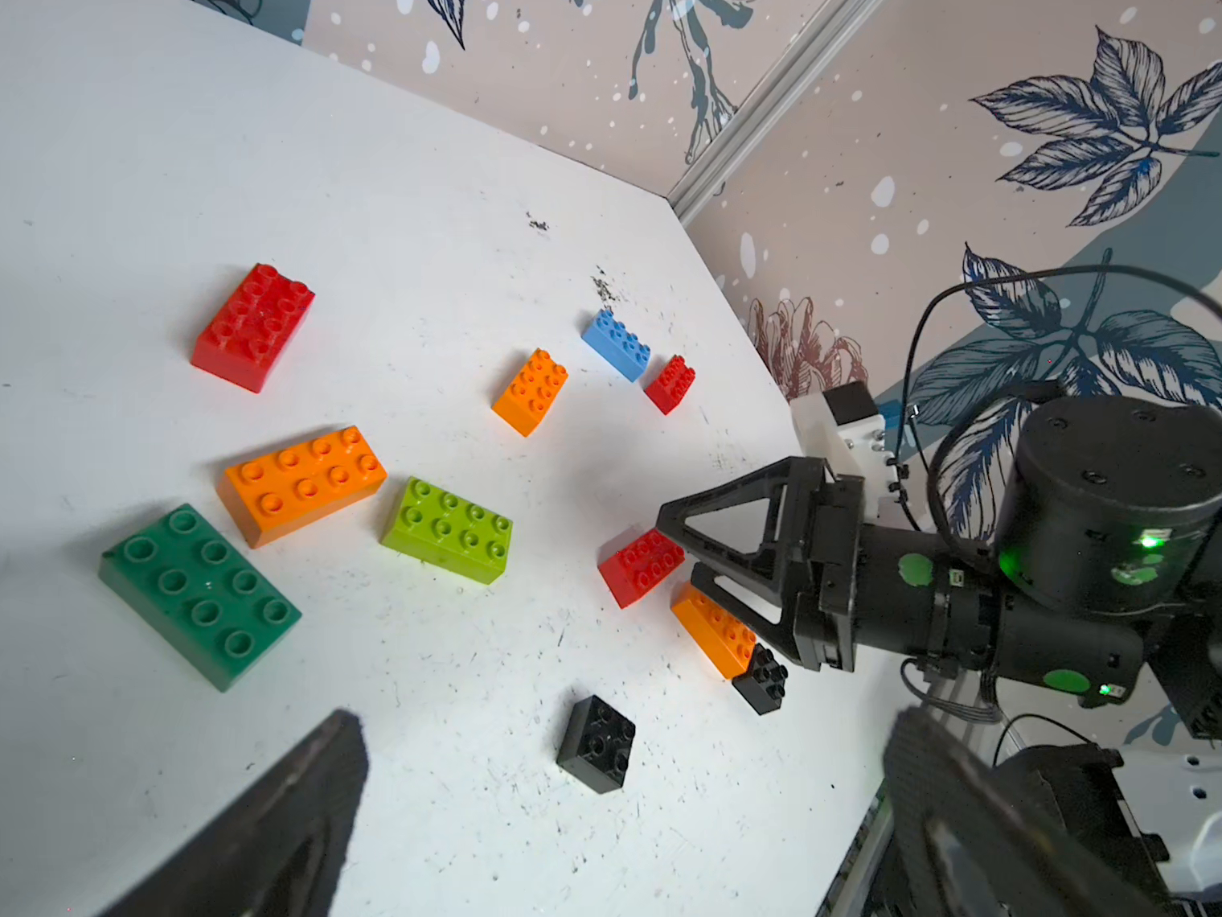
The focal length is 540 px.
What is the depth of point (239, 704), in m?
0.213
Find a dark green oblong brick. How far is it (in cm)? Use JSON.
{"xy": [198, 594], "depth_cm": 20.7}
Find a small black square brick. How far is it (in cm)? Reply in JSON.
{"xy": [761, 678], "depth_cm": 38.5}
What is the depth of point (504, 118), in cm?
64.3
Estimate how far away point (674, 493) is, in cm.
46.9
